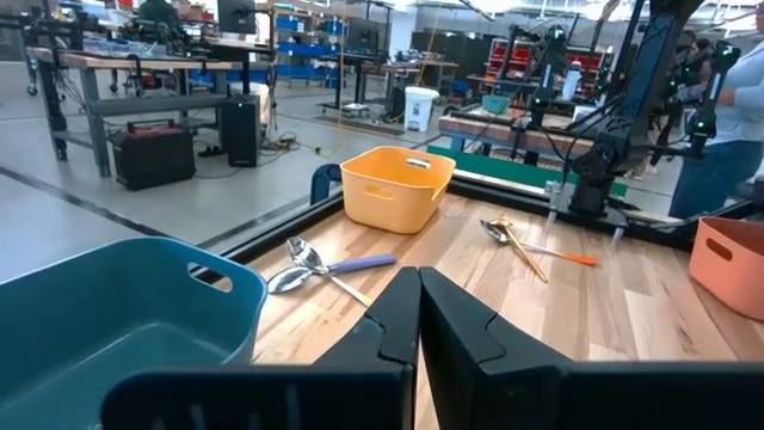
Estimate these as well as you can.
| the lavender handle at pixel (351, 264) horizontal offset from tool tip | 5.0 centimetres to the left |
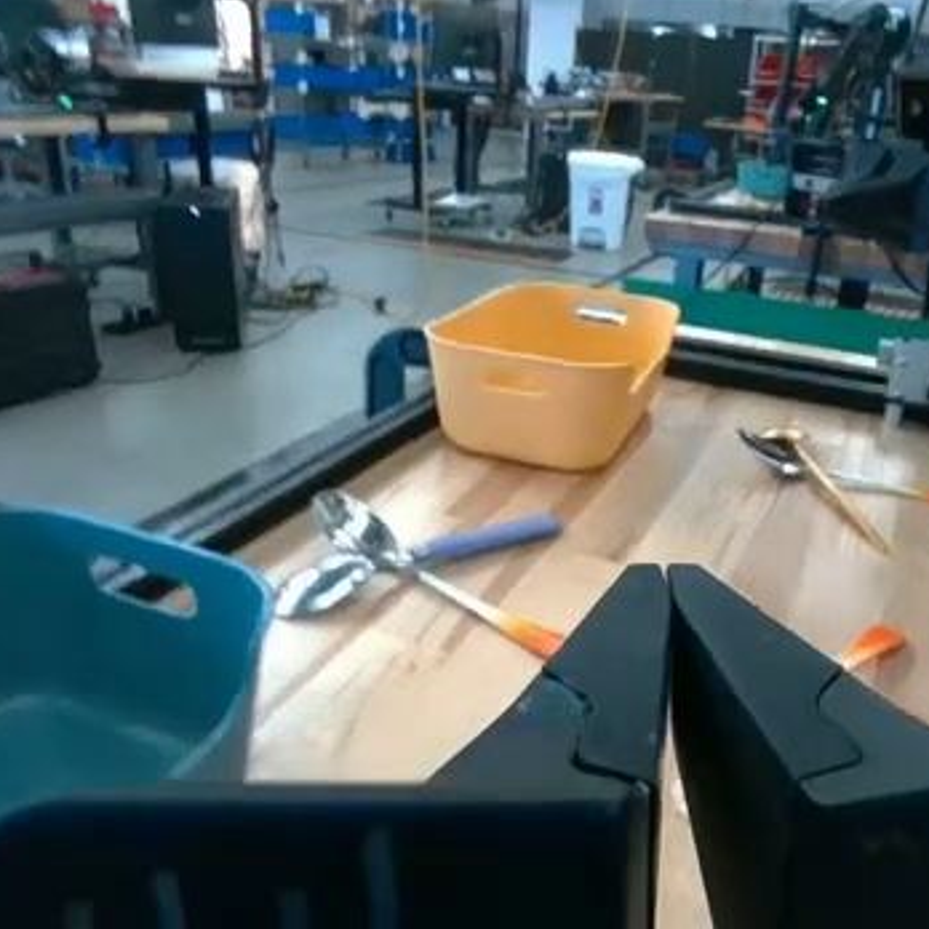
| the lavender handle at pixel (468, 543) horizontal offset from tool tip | 7.6 centimetres to the left |
